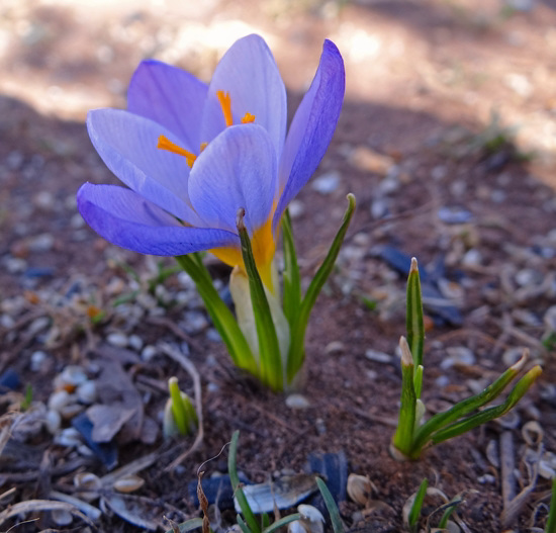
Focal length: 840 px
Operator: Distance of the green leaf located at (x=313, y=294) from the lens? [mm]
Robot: 173 mm
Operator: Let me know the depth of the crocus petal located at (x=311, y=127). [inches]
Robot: 5.8 in
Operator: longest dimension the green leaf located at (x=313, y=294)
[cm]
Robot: 4.0 cm
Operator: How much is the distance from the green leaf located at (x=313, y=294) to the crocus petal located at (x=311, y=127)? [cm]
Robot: 3.9 cm
